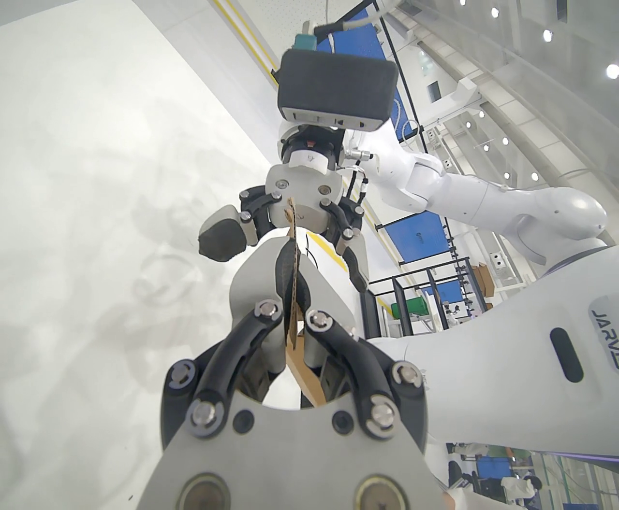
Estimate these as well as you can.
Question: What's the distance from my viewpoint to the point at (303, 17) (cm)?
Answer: approximately 201.3 cm

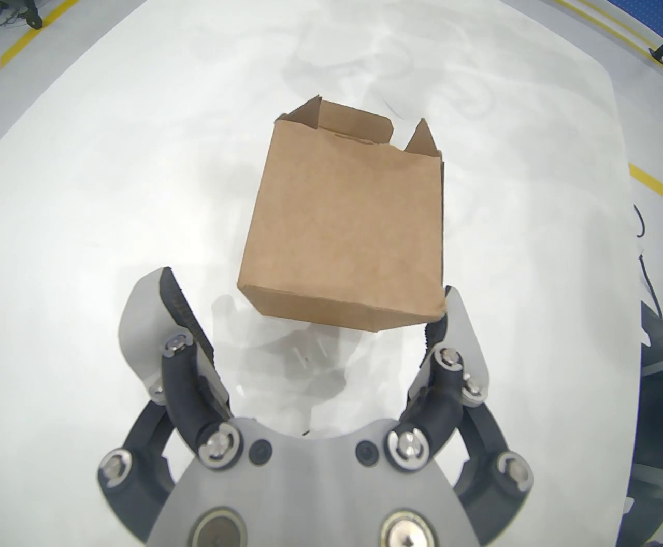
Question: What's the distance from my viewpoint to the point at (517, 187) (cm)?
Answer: approximately 22.7 cm

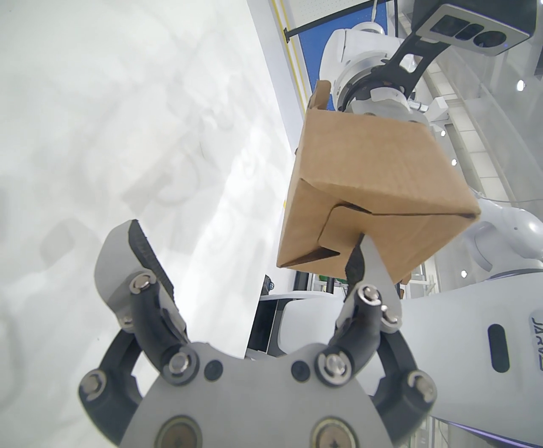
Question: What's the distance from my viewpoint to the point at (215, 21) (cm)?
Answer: approximately 29.4 cm

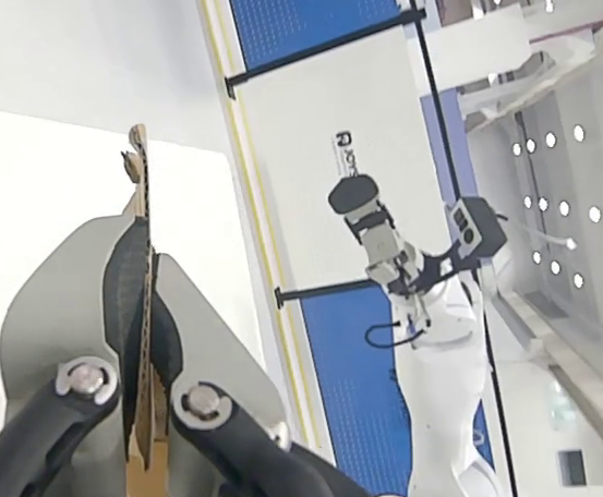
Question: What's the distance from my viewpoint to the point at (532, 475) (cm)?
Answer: approximately 598.2 cm

